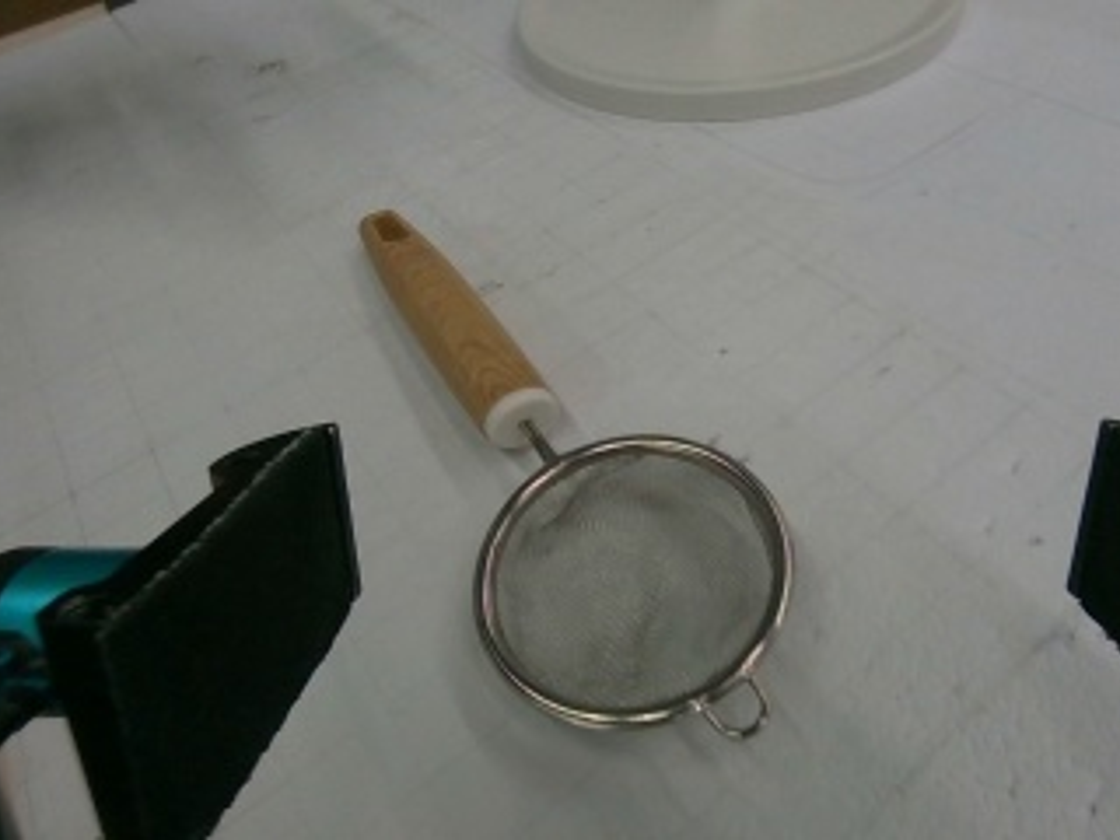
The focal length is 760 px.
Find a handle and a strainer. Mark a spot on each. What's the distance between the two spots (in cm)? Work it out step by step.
Handle: pixel (484, 365), depth ≈ 20.0 cm
Strainer: pixel (631, 572), depth ≈ 17.7 cm
Difference across the image ≈ 6.3 cm
Depth difference = 20.0 - 17.7 = 2.3 cm
Distance = sqrt(difference across the image^2 + depth difference^2) = sqrt(6.3^2 + 2.3^2) = 6.7 cm
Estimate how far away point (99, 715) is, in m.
0.053
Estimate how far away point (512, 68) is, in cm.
35.4
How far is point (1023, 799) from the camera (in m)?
0.137
